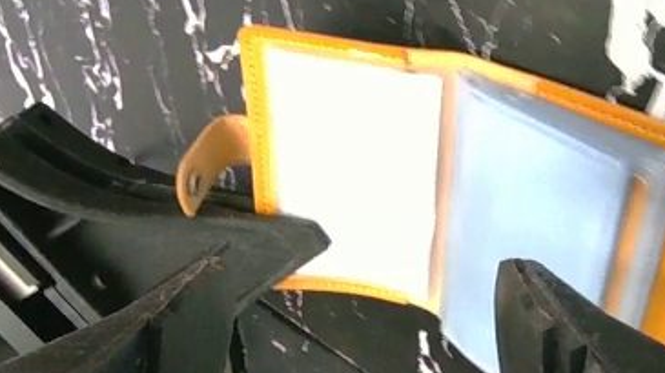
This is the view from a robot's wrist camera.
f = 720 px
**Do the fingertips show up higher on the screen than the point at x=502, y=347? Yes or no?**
Yes.

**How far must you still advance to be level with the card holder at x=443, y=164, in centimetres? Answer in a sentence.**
Ignoring sideways offset, the card holder at x=443, y=164 is ahead of the fingertips along the gripper's pointing direction by 6.6cm.

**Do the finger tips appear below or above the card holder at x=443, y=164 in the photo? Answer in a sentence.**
In the photo, the finger tips are below the card holder at x=443, y=164.

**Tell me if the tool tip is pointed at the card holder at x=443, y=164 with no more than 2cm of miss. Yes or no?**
no

